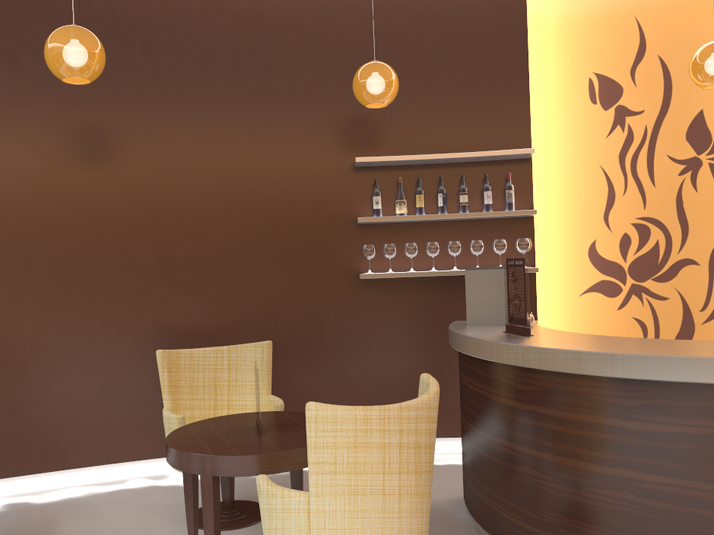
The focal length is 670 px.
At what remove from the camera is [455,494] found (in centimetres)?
429

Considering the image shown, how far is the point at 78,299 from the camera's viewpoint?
4801 millimetres

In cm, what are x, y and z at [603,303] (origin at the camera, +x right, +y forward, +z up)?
(209, 574, -31)

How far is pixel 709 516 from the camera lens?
8.46 ft

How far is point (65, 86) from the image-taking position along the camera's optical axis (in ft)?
15.7

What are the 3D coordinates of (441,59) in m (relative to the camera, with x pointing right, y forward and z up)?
(0.65, 5.24, 1.61)

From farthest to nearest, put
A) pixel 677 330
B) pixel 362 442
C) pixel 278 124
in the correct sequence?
pixel 677 330
pixel 278 124
pixel 362 442

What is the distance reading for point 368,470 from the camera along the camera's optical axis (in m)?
2.38

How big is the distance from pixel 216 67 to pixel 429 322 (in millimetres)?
2540

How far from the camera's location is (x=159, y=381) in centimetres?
498

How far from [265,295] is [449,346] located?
148cm

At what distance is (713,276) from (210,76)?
426 centimetres

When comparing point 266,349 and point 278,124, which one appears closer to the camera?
point 266,349

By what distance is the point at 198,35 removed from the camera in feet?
16.6

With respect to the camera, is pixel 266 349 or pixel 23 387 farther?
pixel 23 387

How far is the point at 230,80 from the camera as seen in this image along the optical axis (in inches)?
201

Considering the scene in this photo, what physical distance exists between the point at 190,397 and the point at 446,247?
2169 millimetres

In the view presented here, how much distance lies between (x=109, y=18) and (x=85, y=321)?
2198mm

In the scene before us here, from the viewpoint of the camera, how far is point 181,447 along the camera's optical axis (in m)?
3.10

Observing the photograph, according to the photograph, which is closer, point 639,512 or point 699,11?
point 639,512

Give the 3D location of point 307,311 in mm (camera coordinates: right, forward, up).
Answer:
(-384, 5221, -345)

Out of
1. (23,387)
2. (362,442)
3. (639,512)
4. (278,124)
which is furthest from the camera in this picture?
(278,124)

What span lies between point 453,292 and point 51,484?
327 centimetres
